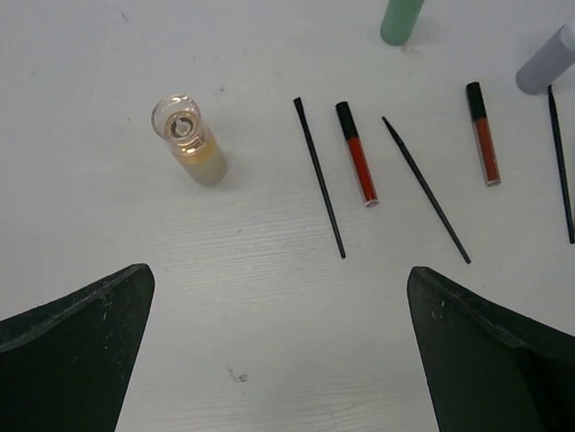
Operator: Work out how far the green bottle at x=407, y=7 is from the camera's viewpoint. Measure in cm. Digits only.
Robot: 38
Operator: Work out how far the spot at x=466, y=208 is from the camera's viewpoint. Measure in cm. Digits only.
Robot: 40
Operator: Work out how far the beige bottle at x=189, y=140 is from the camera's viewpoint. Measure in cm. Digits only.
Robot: 31
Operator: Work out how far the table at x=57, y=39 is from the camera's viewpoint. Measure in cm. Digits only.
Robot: 45
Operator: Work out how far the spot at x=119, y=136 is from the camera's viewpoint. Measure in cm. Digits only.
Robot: 42
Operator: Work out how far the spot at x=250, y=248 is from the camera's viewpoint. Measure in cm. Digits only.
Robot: 40
